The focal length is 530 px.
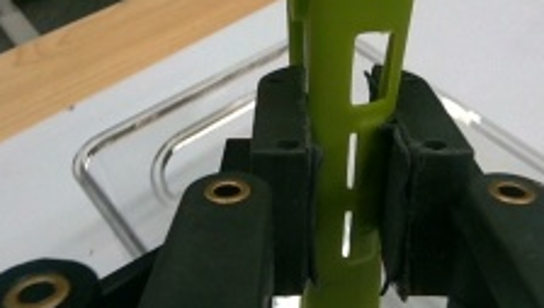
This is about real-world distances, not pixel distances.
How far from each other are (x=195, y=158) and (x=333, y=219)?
152 millimetres

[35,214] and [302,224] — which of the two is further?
[35,214]

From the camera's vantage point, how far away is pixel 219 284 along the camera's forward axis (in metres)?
0.06

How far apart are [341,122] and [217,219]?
0.105ft

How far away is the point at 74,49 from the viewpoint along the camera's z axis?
34.0 centimetres

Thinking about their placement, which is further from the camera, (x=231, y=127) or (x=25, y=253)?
(x=231, y=127)

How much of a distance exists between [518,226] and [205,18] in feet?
1.03

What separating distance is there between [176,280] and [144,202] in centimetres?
17.3

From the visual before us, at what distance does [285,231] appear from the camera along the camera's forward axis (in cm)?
8.7

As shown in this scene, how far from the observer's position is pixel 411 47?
0.29 m

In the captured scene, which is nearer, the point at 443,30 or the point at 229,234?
the point at 229,234

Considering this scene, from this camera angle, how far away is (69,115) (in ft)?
0.88

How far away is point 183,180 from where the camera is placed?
235 mm

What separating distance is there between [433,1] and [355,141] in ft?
0.87

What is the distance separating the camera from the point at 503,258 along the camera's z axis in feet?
0.21

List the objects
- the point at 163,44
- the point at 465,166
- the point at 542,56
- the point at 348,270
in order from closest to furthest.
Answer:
the point at 465,166 → the point at 348,270 → the point at 542,56 → the point at 163,44

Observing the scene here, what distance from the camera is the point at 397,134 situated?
0.09 meters

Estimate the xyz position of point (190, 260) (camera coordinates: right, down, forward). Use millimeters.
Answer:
(-10, 13, 65)

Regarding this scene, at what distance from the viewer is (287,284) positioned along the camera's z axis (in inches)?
3.55

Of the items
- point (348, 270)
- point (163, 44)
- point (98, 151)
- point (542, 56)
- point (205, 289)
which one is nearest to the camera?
point (205, 289)

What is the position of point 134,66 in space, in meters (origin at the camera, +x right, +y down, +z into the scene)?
(-0.083, -0.054, 0.324)

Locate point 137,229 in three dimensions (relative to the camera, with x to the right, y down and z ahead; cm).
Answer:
(-5.5, 3.1, 22.0)

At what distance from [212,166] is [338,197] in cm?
14.7
